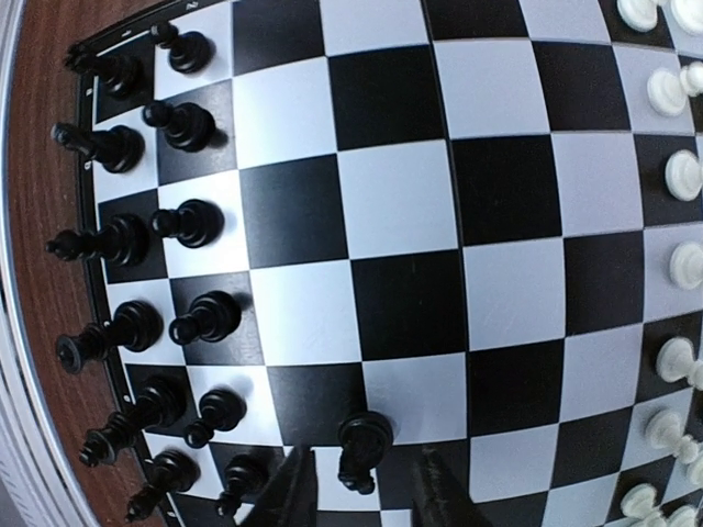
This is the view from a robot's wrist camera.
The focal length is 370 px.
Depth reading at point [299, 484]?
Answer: 7.6 centimetres
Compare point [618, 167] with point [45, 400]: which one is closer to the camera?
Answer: Point [618, 167]
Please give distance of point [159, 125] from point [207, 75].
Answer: 2.9 centimetres
